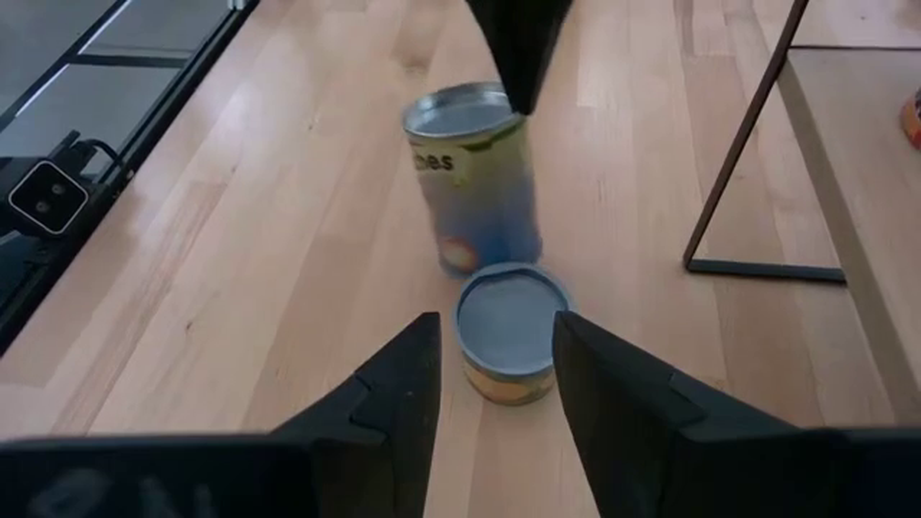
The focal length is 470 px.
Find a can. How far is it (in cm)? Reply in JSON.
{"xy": [465, 128], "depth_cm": 25.0}
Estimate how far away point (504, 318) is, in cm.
24.5
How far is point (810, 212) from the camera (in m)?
0.333
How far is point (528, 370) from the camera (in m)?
0.226
